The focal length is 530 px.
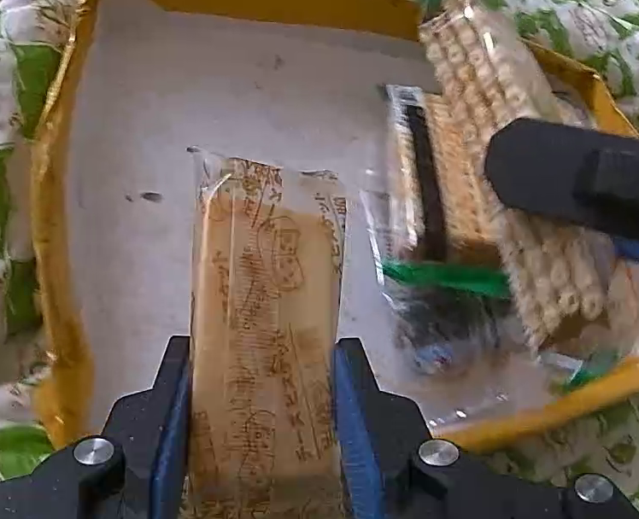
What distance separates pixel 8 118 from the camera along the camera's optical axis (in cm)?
14.4

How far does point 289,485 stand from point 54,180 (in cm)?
11.0

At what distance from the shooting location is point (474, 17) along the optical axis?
4.39 inches

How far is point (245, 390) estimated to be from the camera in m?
0.103

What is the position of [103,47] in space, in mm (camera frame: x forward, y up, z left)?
(182, 84, 85)

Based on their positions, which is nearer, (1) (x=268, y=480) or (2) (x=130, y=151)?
(1) (x=268, y=480)

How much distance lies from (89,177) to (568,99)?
27.2 cm

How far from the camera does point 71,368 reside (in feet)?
0.413

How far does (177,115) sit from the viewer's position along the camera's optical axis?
200 millimetres

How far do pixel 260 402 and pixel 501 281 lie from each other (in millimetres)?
112

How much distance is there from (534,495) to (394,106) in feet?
0.579

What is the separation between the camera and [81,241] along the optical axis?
6.22 inches

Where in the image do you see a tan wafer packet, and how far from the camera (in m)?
[266, 300], 0.112 m

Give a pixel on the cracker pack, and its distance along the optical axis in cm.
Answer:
(493,104), 10.9 cm

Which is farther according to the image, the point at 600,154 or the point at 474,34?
the point at 474,34

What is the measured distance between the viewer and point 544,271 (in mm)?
102

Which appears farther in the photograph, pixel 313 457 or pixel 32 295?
pixel 32 295

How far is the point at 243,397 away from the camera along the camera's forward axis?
0.103 m

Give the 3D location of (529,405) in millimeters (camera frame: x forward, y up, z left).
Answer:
(191, -59, -84)
